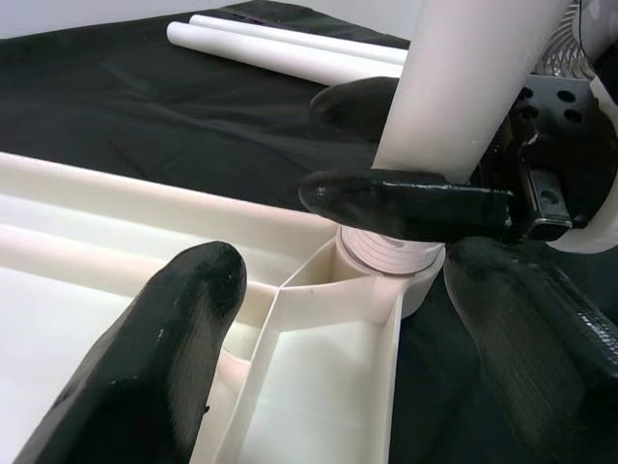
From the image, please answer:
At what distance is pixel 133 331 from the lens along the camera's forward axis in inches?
2.40

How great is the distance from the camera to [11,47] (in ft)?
1.341

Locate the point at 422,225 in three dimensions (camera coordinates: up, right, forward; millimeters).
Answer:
(2, 37, 134)

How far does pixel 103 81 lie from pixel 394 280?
0.440m

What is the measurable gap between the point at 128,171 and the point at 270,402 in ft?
0.806

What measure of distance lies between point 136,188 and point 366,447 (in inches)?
7.43

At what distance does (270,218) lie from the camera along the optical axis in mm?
232

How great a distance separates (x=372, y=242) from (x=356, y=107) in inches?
2.53

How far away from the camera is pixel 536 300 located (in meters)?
0.068

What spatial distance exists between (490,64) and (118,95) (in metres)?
0.438

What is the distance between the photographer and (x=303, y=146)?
37.1 centimetres

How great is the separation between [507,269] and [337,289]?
0.411ft

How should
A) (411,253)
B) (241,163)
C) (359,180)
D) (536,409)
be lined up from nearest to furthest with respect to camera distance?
(536,409) < (359,180) < (411,253) < (241,163)

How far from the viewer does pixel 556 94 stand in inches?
5.64

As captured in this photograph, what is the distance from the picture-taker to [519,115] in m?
0.141

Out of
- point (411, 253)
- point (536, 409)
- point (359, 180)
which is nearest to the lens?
point (536, 409)

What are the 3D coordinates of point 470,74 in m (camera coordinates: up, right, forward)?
(0.048, 0.048, 0.122)

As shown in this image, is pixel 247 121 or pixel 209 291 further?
pixel 247 121

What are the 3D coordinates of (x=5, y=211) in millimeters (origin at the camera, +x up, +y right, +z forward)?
(13, -200, 254)

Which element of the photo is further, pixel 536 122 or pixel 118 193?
pixel 118 193

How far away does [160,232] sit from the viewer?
246mm

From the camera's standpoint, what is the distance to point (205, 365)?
76mm
